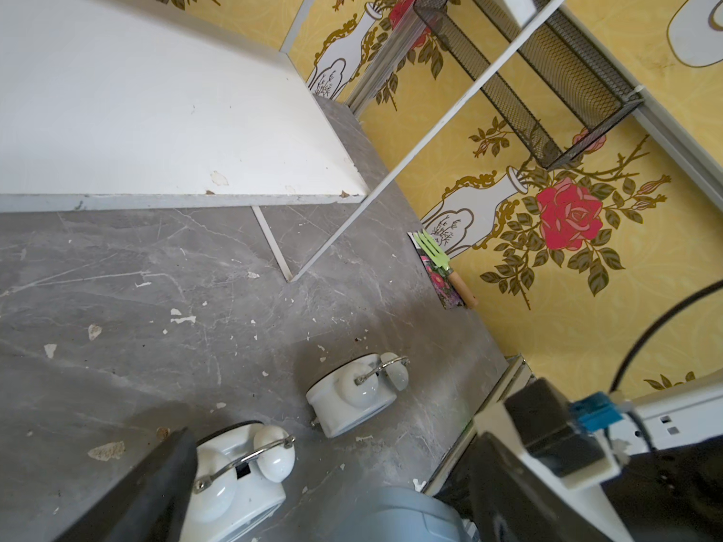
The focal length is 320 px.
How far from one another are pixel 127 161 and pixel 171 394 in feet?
0.617

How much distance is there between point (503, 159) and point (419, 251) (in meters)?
0.267

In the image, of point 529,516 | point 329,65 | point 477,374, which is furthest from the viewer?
point 329,65

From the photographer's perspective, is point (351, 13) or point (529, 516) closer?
point (529, 516)

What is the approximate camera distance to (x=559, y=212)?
68.7cm

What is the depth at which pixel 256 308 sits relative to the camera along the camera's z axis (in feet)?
1.176

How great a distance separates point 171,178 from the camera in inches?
6.81

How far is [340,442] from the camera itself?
1.136 ft

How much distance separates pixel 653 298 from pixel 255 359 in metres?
0.693

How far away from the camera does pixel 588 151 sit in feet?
2.126

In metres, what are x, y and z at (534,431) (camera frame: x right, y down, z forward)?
(0.084, 0.074, 0.170)

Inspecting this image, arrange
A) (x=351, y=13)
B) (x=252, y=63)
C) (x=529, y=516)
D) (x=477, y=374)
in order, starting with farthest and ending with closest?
(x=351, y=13) > (x=477, y=374) > (x=252, y=63) > (x=529, y=516)

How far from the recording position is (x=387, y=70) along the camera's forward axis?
844 mm

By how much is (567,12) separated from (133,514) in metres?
0.833

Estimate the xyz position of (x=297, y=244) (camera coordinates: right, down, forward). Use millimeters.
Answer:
(-95, -36, 457)

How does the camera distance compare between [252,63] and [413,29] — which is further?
[413,29]

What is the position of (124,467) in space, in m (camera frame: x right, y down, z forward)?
(-0.174, 0.135, 0.217)

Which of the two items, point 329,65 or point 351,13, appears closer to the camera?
point 351,13

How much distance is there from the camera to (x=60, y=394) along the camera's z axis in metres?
0.211

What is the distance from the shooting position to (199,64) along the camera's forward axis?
0.243 meters

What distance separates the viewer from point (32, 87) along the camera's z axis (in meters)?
0.143

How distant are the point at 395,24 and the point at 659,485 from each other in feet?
2.926

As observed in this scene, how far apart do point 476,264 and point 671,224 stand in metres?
0.321
